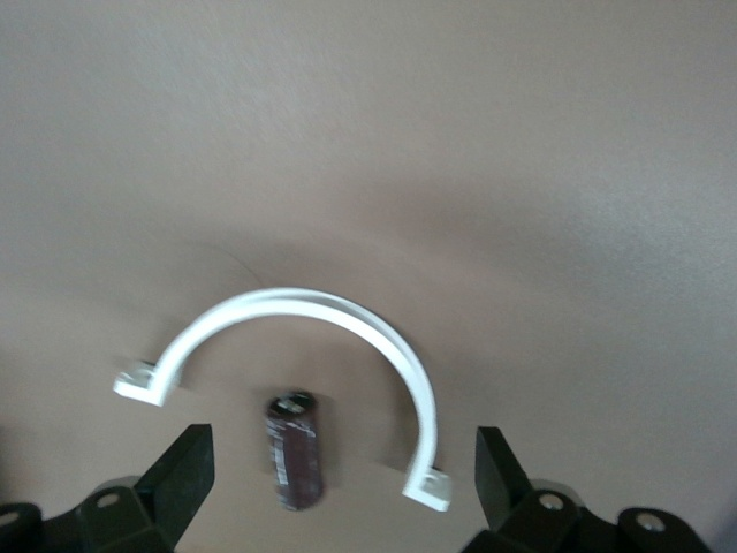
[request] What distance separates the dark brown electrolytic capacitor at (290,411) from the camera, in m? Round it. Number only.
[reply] 0.25
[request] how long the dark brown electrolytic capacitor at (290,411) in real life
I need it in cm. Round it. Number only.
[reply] 7
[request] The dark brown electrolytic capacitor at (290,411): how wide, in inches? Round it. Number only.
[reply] 1
